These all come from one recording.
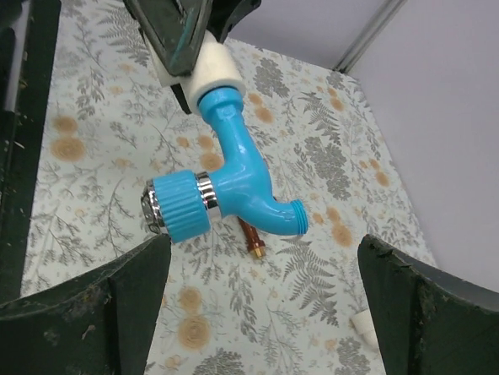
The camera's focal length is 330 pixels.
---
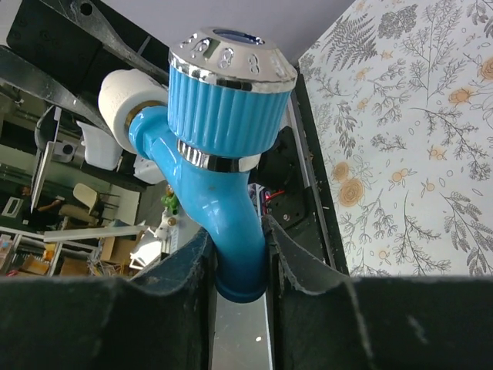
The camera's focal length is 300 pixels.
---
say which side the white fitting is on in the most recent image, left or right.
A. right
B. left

B

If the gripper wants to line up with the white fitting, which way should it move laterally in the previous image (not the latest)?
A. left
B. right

B

